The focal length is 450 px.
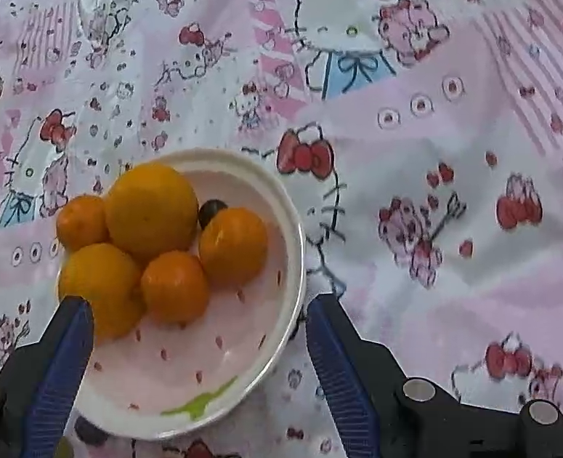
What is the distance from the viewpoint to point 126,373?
0.28 meters

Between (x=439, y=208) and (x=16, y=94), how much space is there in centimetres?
47.1

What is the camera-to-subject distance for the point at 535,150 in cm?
21.9

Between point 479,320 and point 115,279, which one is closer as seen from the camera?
point 479,320

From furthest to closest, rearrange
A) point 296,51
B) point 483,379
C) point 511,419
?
point 296,51
point 483,379
point 511,419

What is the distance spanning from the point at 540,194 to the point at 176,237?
0.22 m

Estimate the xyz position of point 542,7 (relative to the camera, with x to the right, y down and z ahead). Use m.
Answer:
(0.177, -0.134, 0.230)

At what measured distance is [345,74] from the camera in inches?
11.46

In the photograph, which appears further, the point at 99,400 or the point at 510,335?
the point at 99,400

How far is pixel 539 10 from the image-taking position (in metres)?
0.23

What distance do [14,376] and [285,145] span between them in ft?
0.78

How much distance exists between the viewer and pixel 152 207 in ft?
0.89

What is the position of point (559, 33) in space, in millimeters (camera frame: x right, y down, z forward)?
(181, -113, 222)

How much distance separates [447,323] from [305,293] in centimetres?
8.0

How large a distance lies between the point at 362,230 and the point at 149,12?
0.32 metres

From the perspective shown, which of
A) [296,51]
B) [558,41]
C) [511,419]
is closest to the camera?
[511,419]

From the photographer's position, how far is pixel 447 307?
0.22 meters

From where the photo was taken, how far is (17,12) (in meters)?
0.49

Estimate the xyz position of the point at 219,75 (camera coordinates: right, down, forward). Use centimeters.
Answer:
(-4.7, -12.2, 34.1)

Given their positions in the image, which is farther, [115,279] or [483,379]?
[115,279]

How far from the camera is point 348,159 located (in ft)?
0.87

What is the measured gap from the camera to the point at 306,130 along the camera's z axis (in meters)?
0.29

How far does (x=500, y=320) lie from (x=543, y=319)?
23 mm
